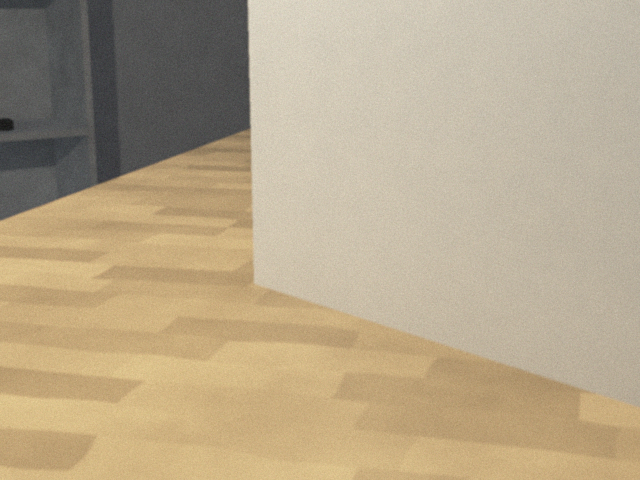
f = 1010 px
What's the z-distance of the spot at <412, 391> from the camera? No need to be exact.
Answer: 30 centimetres
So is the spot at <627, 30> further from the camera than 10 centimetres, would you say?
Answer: yes
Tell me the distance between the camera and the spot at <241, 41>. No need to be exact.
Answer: 278 centimetres
